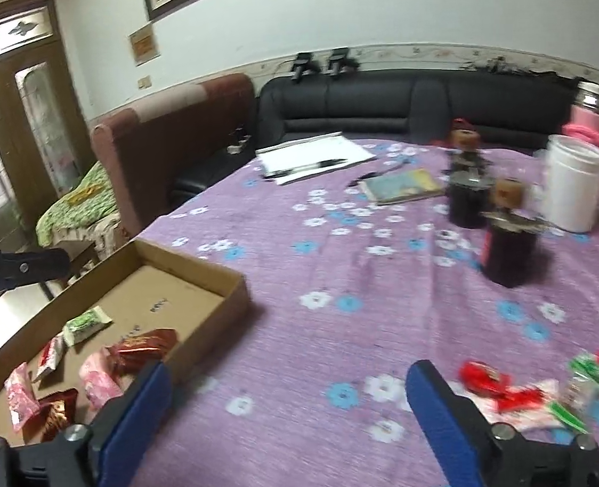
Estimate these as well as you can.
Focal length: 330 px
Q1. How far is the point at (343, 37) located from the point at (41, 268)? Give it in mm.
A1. ~1734 millimeters

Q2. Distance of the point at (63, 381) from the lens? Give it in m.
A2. ~0.24 meters

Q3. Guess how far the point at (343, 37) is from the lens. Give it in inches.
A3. ~57 inches

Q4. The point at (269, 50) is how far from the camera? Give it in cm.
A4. ~165 centimeters

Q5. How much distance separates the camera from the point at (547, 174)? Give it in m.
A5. ~0.33 meters

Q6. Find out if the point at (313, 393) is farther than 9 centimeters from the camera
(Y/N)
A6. Y

